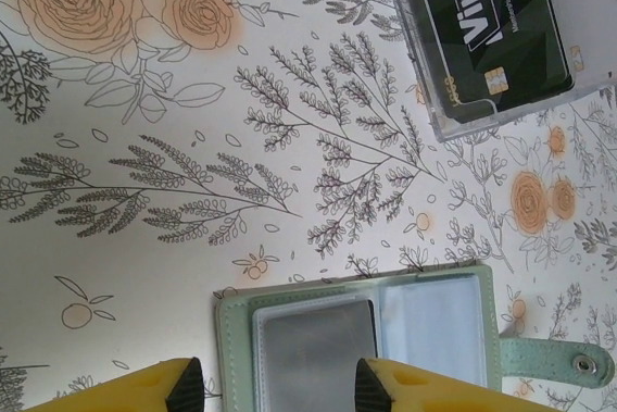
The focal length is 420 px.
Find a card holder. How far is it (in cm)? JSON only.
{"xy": [356, 332], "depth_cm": 17.4}
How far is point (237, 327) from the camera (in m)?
0.154
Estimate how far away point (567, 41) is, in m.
0.192
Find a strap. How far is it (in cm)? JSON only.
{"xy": [552, 362], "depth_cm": 22.2}
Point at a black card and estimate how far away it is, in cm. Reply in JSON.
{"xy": [492, 37], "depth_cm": 20.5}
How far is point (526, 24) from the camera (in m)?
0.196
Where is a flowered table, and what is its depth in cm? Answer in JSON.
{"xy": [140, 288], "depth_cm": 14.2}
